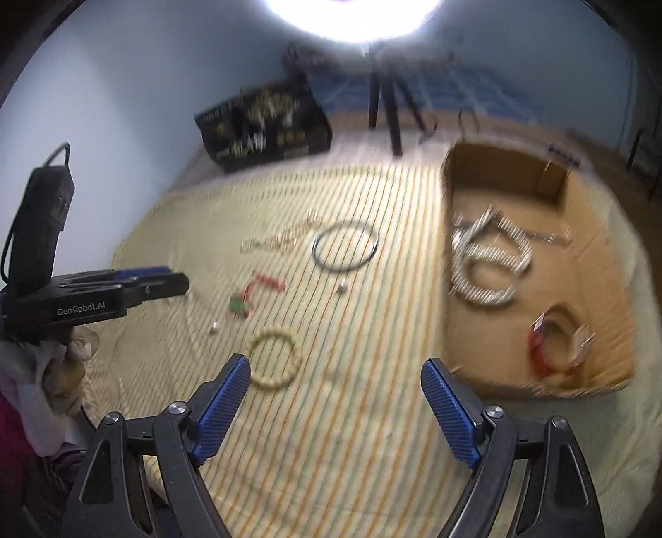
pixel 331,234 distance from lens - 11.3 inches
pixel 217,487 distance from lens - 6.4 inches
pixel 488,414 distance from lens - 2.6 inches
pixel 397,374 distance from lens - 7.5 inches
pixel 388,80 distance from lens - 11.3 inches
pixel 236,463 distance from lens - 6.9 inches
